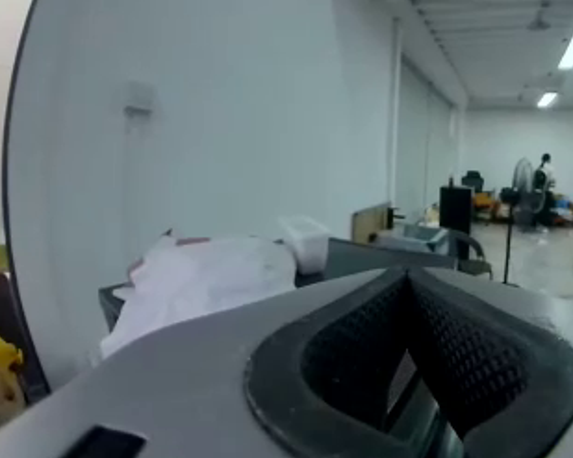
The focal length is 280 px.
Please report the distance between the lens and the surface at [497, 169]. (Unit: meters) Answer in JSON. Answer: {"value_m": 4.5}
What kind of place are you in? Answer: A large indoor room, like a workshop
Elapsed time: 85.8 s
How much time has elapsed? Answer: 85.8 s
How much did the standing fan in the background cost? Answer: I can't tell from the photo
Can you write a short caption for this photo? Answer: A wrist-camera view past a gripper toward a pale wall and a bright workspace.
